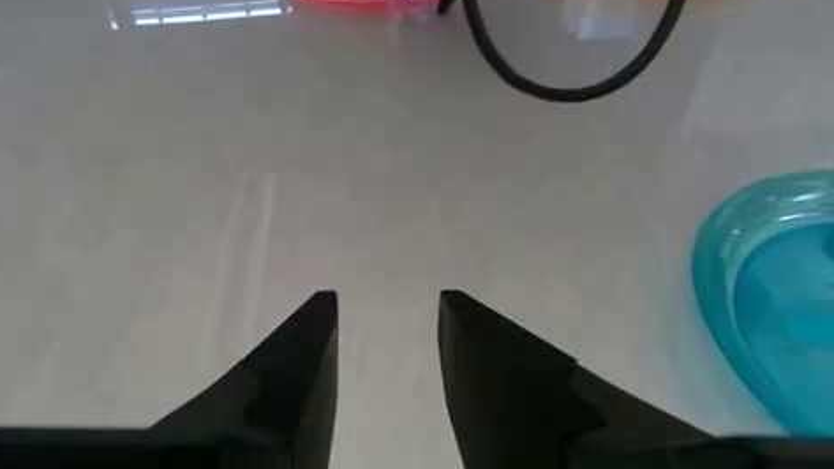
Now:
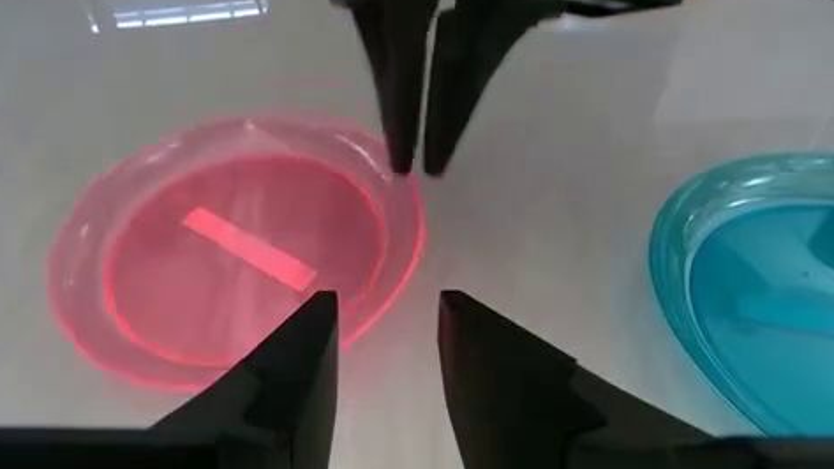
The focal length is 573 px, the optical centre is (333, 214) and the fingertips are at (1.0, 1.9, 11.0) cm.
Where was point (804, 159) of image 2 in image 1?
out of view
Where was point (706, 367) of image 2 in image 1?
[752, 383]
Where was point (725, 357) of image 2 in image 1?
[769, 372]
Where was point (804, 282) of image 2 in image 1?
out of view
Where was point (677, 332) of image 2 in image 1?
[723, 348]
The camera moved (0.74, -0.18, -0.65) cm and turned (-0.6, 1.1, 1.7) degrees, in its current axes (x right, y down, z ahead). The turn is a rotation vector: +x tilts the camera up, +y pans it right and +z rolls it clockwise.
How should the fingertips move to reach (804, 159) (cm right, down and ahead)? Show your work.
In image 1: out of view, so can't triangulate
Depth ≈ 23.4 cm
Right of the camera ≈ 19.5 cm
Down from the camera ≈ -2.3 cm
Offset = (right, down, depth) - fingertips = (19.5, -2.3, 23.4) - (1.0, 1.9, 11.0) = (18.5, -4.2, 12.4) cm
Between the fingers? no
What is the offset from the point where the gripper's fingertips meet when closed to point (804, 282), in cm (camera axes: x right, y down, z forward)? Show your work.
In image 1: out of view, so can't triangulate
Depth ≈ 21.1 cm
Right of the camera ≈ 17.6 cm
Down from the camera ≈ 2.6 cm
Offset = (right, down, depth) - fingertips = (17.6, 2.6, 21.1) - (1.0, 1.9, 11.0) = (16.6, 0.7, 10.1) cm
Between the fingers? no
